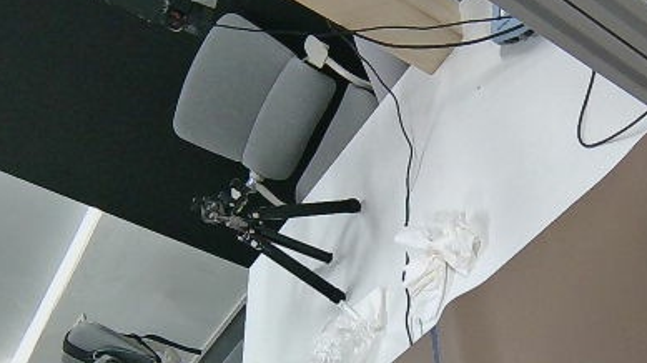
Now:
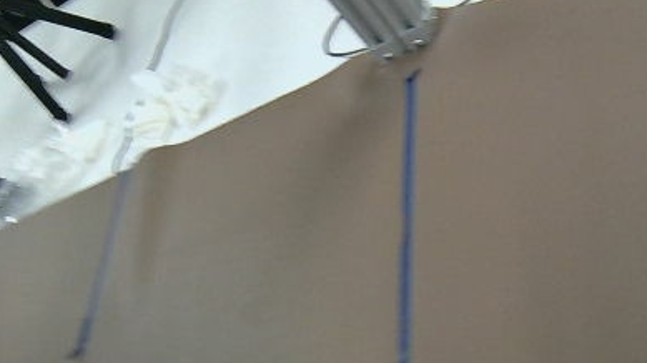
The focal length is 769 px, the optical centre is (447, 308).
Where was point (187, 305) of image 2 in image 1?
out of view
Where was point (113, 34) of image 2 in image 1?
[360, 206]
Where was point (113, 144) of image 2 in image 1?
[397, 306]
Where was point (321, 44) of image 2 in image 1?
[577, 139]
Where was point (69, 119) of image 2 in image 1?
[345, 296]
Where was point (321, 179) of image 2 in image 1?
out of view
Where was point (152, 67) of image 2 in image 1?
[407, 223]
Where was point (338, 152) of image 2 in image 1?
out of view
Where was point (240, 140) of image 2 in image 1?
[547, 262]
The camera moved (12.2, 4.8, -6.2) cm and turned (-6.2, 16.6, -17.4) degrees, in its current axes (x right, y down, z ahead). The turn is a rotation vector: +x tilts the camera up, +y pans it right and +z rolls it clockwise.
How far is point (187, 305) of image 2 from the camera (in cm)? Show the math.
In image 1: out of view, so can't triangulate
Depth by eye ≈ 74.4 cm
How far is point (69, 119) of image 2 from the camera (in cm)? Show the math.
In image 1: (345, 296)
Lens distortion: small
With the camera's turn undone = (345, 296) rotated by (6.2, -16.6, 17.4) degrees = (126, 140)
Parallax in x = 126 - 69 = 57 px
Pixels from centre = 126 - 447 = -321 px
Depth = (focal length * move right - pixels from centre * move ahead) / parallax = (769 * 12.2 - (-321) * (-6.2)) / 57 = (9381.8 - 1990.2) / 57 = 7391.6 / 57 = 129.7 cm
